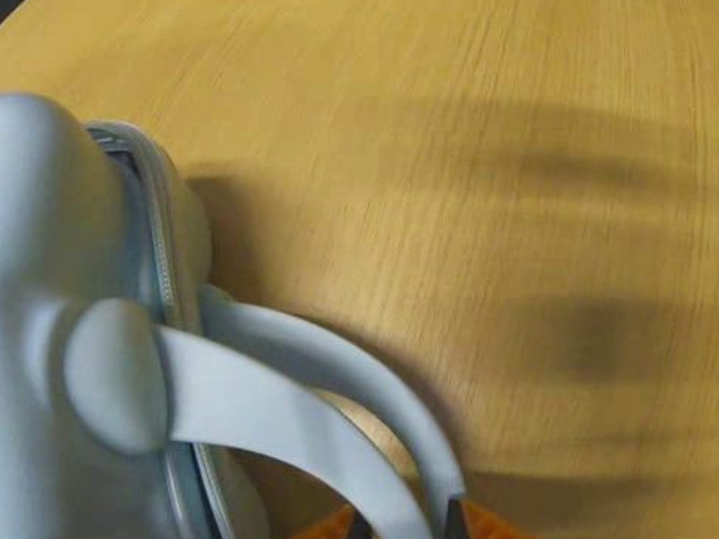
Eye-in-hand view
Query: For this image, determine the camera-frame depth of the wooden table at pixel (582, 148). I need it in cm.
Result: About 18.5 cm
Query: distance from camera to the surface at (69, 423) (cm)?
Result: About 8.0 cm
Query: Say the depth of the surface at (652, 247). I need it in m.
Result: About 0.172 m
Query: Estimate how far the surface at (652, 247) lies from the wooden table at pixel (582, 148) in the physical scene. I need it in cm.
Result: About 5.7 cm
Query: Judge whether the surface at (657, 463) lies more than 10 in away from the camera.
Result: No
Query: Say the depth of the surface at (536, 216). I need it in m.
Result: About 0.182 m
